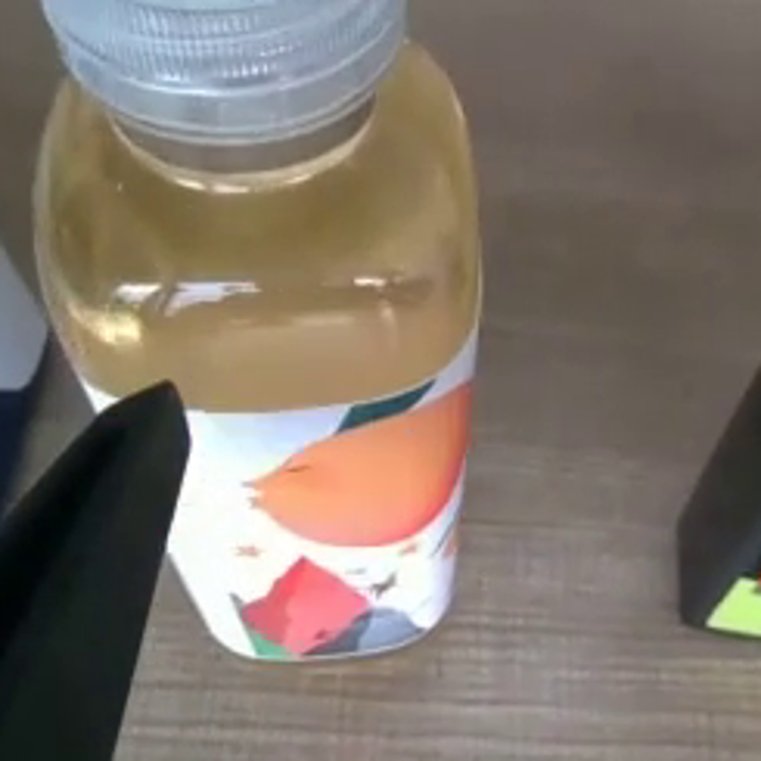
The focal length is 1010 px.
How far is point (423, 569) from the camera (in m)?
0.203
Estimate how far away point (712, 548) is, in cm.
23.4
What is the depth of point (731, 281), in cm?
31.5
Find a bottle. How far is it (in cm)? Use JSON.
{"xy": [259, 259], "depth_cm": 12.3}
